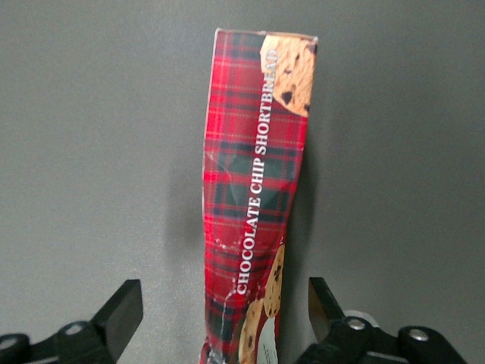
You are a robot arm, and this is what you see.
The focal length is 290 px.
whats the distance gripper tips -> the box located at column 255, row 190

around 7.0 cm

